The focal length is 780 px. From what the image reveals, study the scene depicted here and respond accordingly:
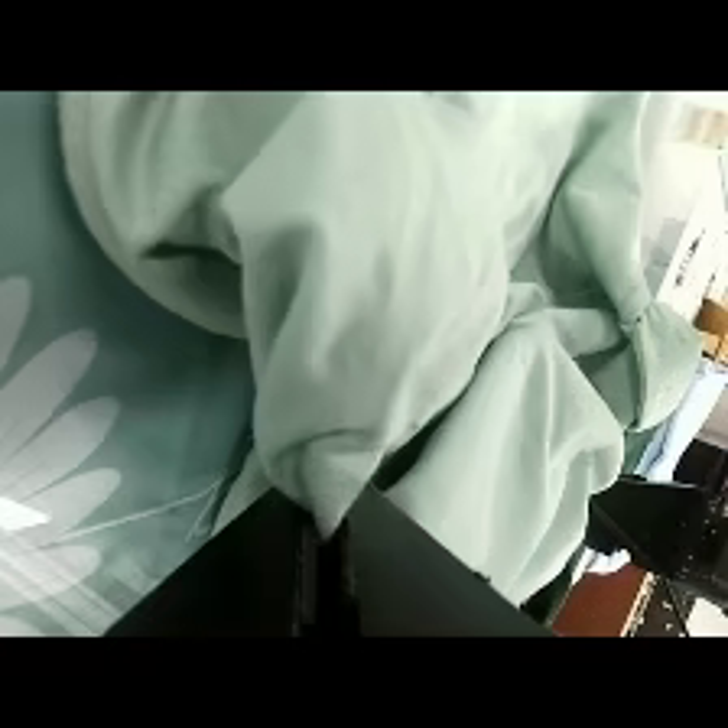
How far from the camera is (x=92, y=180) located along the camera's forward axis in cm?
14.4

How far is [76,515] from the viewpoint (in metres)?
0.18

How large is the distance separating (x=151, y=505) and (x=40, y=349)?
0.06 meters

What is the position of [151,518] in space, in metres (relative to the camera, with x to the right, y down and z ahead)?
(-0.048, 0.037, 0.202)

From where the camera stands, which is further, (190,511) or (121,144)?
(190,511)

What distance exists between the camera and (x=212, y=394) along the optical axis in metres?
0.20

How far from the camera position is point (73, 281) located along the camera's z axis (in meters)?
0.15

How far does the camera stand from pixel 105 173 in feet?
0.47

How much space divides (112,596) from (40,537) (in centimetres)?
3.6

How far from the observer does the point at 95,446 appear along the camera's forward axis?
0.18 m

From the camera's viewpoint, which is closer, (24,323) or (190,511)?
(24,323)

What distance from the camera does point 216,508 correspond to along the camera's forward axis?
22.6cm

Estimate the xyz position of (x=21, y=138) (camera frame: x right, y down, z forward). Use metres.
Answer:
(-0.054, -0.040, 0.132)

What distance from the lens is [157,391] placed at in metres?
0.18

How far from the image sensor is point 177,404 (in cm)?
19.3

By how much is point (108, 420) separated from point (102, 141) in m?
0.06

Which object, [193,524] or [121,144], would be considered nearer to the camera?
[121,144]

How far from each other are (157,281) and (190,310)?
1.3cm

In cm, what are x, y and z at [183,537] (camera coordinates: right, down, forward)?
(-4.3, 4.5, 21.7)
